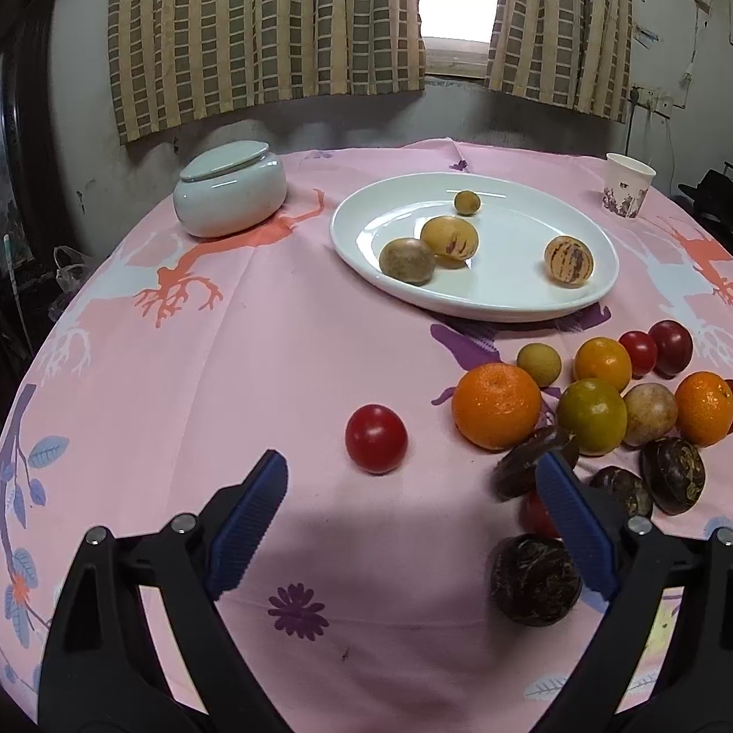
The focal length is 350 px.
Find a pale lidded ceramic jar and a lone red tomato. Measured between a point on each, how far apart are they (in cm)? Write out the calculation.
Pale lidded ceramic jar: pixel (230, 188), depth ≈ 28.9 cm
Lone red tomato: pixel (376, 438), depth ≈ 15.3 cm
Difference in the image plane ≈ 26.9 cm
Depth difference = 28.9 − 15.3 = 13.6 cm
Straight-line distance = √(difference in the image plane² + depth difference²) = √(26.9² + 13.6²) = 30.1 cm
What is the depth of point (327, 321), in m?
0.233
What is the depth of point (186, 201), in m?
0.284
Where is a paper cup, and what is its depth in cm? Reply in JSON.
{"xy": [627, 184], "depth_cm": 33.9}
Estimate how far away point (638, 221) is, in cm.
38.2
